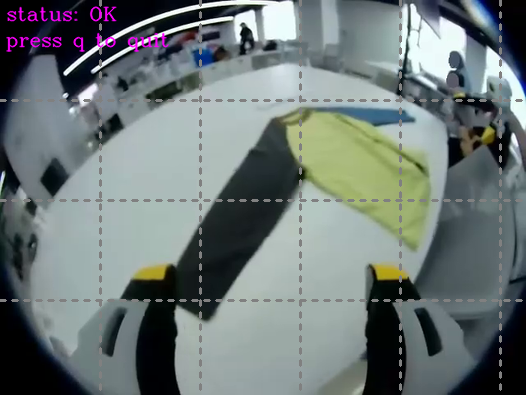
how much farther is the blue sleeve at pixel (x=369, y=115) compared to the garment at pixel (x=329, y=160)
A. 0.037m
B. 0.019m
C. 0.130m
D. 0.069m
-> C
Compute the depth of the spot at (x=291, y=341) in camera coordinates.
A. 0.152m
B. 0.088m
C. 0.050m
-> A
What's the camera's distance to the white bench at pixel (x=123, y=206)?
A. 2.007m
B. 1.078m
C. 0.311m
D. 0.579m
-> C
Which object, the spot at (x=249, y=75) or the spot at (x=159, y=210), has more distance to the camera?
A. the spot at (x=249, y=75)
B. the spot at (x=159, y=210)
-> A
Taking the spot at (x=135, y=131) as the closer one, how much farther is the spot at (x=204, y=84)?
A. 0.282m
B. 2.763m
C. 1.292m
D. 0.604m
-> C
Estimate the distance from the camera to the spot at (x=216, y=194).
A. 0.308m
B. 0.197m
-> A
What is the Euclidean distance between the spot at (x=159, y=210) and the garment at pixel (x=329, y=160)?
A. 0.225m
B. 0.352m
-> B
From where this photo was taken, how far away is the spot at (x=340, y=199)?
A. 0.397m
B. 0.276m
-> B
